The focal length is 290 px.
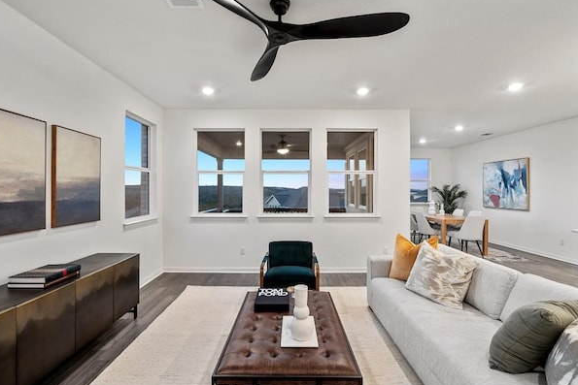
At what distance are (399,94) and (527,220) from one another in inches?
189

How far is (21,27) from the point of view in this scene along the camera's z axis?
2.17 metres

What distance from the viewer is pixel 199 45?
2643 millimetres

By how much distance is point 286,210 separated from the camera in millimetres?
4929

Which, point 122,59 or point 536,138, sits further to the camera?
point 536,138

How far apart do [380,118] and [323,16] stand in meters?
2.86

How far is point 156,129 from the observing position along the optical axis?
4.48m

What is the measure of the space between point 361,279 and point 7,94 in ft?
14.6

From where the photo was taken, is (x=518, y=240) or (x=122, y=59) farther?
(x=518, y=240)

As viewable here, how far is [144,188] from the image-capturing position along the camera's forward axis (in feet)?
14.2

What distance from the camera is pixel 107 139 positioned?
3223 mm

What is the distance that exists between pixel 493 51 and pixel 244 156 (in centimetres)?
347

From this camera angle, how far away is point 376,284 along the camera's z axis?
2947 mm

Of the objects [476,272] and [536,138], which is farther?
[536,138]

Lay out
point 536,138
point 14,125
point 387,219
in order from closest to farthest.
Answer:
point 14,125 → point 387,219 → point 536,138

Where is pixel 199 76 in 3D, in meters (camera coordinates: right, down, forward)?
(-1.07, -1.39, 3.36)

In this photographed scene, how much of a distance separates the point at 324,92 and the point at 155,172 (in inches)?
112

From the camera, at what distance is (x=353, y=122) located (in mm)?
4768

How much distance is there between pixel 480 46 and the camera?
2665mm

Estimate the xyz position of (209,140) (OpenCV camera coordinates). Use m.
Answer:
(-1.39, -0.91, 4.92)

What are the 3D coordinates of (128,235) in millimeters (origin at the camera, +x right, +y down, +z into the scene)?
(-2068, 547, 3664)

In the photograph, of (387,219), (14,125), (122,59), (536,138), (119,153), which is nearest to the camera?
(14,125)

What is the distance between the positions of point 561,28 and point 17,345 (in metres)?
4.49
